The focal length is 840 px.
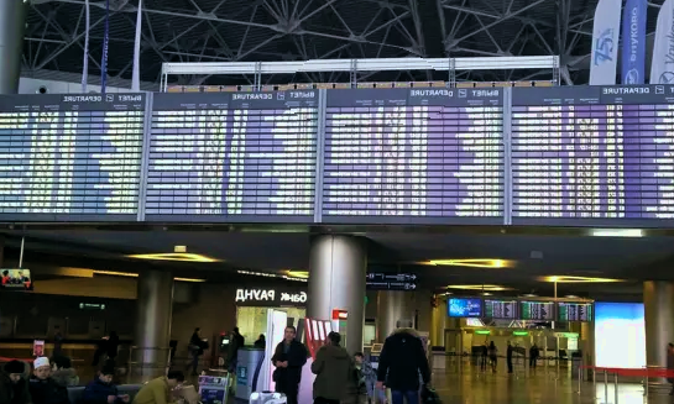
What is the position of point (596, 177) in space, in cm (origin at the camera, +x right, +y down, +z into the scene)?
(437, -42, 1393)

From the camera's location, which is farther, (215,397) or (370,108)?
(370,108)

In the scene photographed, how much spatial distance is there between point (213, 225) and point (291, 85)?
2992 mm

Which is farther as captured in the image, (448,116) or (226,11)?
(226,11)

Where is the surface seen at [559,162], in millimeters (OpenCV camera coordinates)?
(3783, -672, 14090)

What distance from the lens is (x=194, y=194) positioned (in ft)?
49.6

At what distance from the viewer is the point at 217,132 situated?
15.2 m

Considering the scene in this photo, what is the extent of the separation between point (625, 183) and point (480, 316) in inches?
708

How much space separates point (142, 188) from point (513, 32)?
2301 centimetres

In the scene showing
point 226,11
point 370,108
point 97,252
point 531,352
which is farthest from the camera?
point 531,352

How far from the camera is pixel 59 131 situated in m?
15.8

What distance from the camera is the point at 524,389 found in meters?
24.2

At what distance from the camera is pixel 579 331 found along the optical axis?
156ft

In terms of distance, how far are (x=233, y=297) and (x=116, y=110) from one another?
22520 mm

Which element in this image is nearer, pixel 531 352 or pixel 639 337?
pixel 639 337

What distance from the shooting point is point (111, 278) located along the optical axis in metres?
37.9

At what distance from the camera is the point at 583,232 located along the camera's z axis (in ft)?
48.3

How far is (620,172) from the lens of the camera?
45.5 ft

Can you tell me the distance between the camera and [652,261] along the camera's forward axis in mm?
21370

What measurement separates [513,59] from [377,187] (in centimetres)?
380

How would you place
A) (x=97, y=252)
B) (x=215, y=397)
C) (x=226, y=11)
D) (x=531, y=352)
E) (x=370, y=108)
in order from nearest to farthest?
(x=215, y=397), (x=370, y=108), (x=97, y=252), (x=226, y=11), (x=531, y=352)

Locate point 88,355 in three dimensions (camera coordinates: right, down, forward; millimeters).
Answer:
(-10920, 6739, 37343)

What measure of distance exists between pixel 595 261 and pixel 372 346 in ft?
20.7
